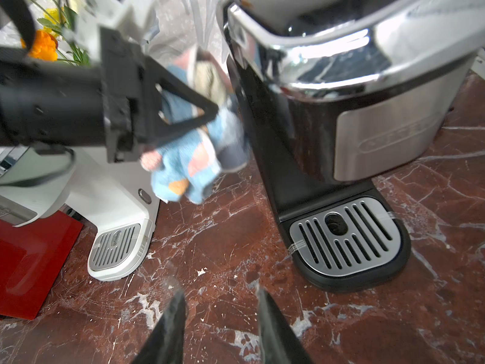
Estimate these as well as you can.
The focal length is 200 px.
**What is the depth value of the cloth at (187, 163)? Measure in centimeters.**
Roughly 17.6 cm from the viewpoint.

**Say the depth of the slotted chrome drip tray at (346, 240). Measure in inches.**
The camera is 8.8 in from the slotted chrome drip tray at (346, 240).

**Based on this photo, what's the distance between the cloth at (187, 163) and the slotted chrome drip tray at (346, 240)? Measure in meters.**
Close to 0.188 m.

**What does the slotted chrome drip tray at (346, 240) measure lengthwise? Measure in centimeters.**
I'd say 10.3 cm.

